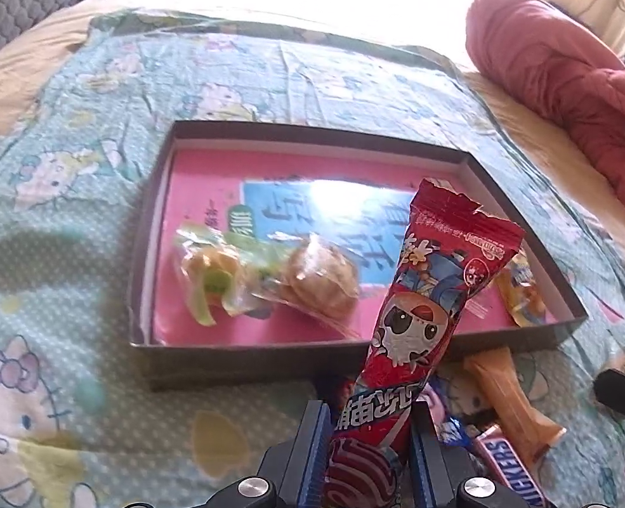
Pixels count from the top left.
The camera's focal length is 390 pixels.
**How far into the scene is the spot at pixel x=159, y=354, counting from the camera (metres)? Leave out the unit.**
0.163

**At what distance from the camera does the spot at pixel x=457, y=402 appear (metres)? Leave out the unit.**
0.206

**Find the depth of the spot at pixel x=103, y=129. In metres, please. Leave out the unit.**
0.334

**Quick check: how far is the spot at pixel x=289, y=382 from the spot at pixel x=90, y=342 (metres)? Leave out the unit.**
0.113

